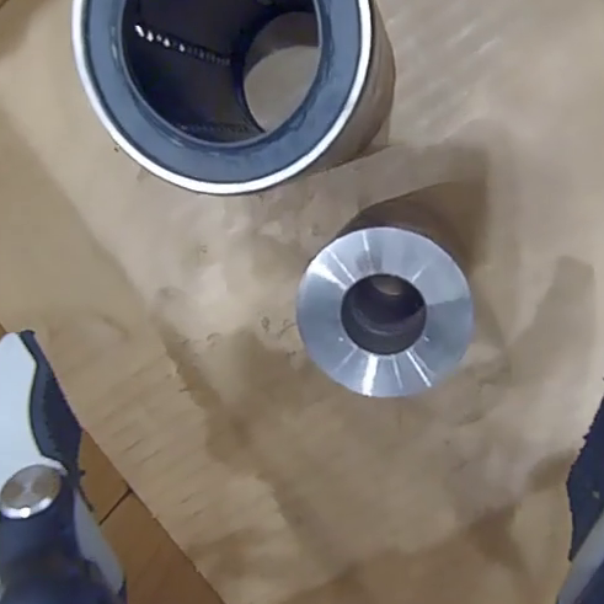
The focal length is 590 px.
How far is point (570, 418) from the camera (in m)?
0.175
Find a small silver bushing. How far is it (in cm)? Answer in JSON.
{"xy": [385, 315], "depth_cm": 13.0}
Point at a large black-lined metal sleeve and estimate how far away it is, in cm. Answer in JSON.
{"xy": [226, 31], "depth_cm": 13.8}
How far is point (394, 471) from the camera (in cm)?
18.8
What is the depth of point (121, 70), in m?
0.099
